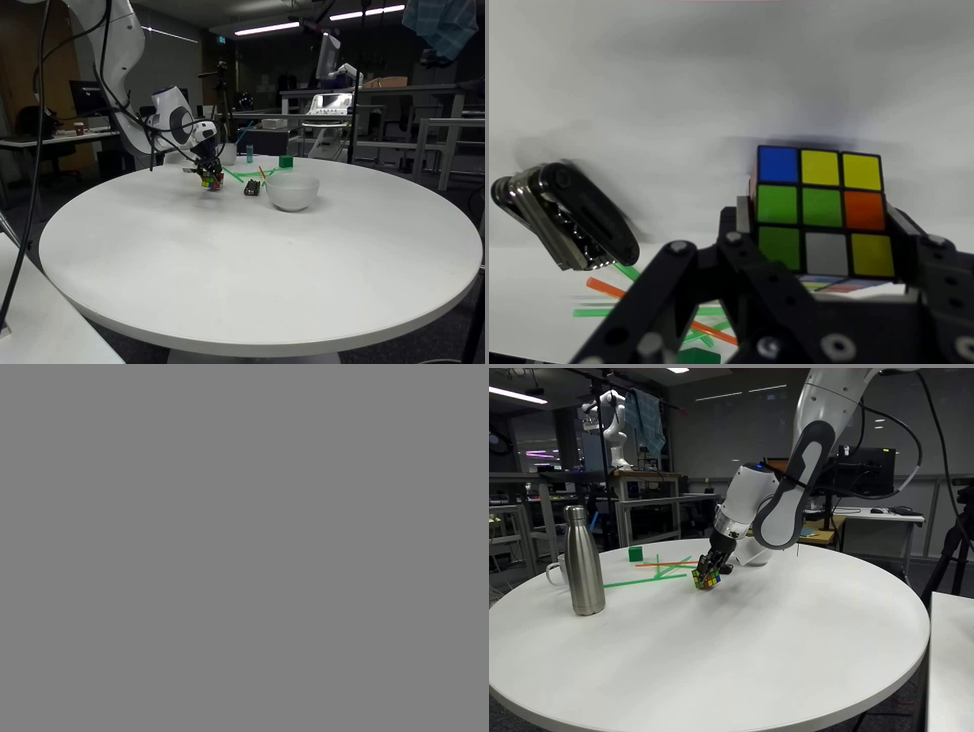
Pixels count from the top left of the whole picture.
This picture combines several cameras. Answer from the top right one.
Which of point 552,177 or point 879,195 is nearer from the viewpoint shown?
point 879,195

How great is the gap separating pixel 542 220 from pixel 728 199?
4.13 inches

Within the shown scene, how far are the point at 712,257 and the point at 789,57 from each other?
0.08 metres

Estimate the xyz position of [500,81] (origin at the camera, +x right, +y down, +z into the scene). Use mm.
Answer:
(-103, -45, 156)

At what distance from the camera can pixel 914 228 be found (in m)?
0.14

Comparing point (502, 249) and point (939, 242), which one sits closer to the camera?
point (939, 242)

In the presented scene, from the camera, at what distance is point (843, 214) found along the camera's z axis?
147 millimetres

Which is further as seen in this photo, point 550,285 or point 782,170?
point 550,285

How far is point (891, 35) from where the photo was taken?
0.13m

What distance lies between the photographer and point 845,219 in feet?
0.48

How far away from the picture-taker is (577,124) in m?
0.17

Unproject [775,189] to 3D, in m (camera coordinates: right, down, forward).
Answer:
(0.019, 0.003, 0.149)

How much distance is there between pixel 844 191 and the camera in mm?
151

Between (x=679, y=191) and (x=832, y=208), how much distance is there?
0.317 feet

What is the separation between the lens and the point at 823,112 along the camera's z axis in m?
0.16

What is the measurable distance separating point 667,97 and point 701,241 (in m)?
0.13

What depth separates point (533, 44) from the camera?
140 mm

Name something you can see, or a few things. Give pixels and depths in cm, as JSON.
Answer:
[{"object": "black multitool", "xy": [585, 204], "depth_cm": 20.0}]
